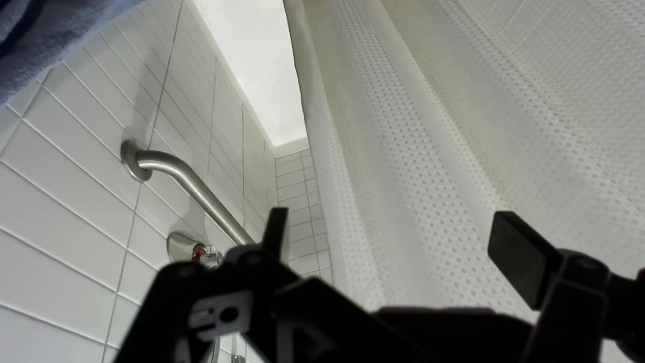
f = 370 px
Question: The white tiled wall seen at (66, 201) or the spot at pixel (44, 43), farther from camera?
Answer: The white tiled wall seen at (66, 201).

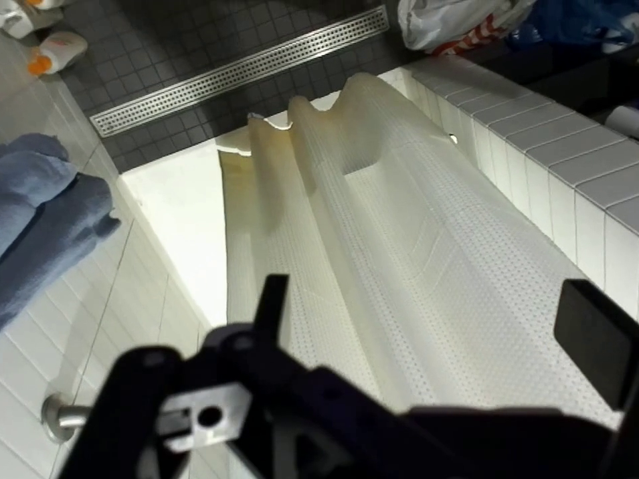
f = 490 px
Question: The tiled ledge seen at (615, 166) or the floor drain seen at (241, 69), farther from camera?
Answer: The floor drain.

